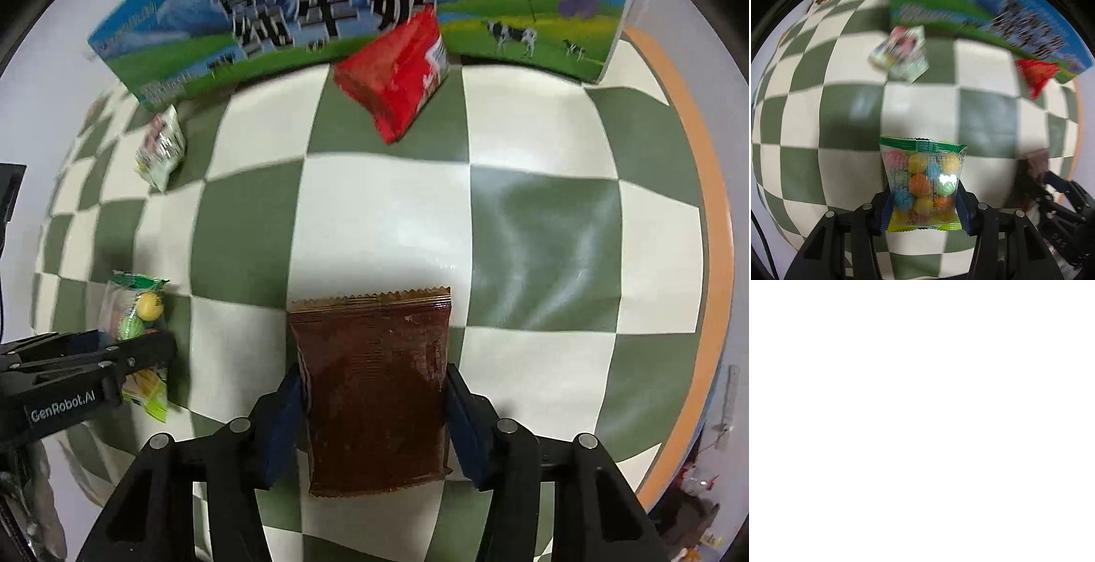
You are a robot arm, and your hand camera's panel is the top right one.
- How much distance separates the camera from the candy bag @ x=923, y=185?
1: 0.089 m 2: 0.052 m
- 1: 0.089 m
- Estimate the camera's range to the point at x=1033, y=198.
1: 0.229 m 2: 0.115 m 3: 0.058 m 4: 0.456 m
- 2: 0.115 m
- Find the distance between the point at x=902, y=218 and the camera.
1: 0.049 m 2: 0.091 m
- 2: 0.091 m
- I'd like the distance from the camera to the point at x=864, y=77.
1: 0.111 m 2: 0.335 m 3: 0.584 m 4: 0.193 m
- 1: 0.111 m
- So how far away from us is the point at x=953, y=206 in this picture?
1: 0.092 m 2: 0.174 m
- 1: 0.092 m
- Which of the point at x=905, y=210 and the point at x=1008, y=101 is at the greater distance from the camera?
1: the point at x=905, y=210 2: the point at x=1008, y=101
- 2: the point at x=1008, y=101
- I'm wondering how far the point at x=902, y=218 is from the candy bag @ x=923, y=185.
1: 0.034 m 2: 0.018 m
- 1: 0.034 m
